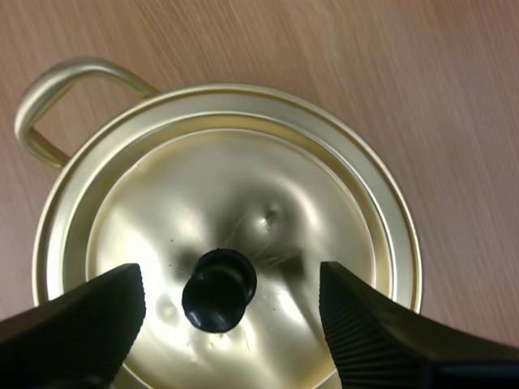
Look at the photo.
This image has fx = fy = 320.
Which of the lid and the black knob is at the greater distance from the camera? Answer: the lid
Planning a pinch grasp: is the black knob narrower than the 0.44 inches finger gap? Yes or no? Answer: no
